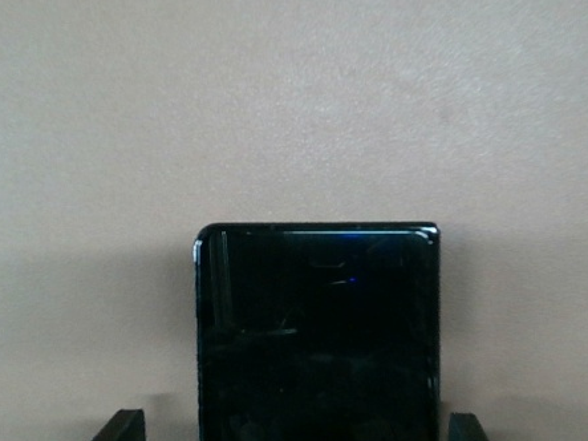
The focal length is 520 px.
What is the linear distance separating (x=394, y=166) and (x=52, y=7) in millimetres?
114

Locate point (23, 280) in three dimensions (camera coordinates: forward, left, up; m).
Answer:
(0.167, 0.085, -0.019)

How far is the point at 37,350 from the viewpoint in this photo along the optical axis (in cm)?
16.8

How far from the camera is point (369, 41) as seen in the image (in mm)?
151

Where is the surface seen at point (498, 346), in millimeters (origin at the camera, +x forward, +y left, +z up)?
(152, -62, -38)

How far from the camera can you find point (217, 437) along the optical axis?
15.0cm

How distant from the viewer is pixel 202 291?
0.148m

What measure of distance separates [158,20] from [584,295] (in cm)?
15.2

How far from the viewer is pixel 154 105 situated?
0.523 feet

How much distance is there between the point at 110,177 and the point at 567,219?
139 mm

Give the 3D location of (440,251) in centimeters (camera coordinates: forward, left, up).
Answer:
(14.3, -4.1, -0.9)

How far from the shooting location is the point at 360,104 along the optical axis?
152mm

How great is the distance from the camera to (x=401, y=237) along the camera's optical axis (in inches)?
5.59

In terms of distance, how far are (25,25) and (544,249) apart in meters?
0.171

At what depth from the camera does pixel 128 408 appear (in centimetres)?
16.6

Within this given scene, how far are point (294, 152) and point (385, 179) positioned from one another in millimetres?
29

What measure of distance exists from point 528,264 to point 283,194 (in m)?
0.077

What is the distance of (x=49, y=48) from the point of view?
6.38 inches
